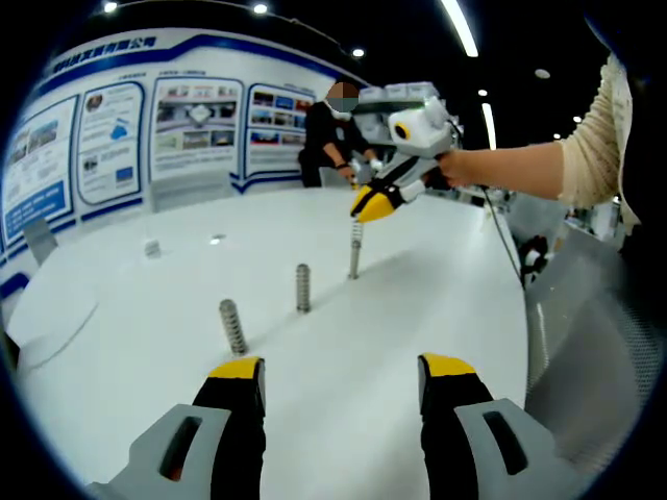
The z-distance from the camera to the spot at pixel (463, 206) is 1260 mm.
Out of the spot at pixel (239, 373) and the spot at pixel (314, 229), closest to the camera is the spot at pixel (239, 373).
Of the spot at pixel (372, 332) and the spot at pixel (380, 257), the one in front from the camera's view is the spot at pixel (372, 332).
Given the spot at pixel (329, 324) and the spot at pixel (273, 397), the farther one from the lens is the spot at pixel (329, 324).
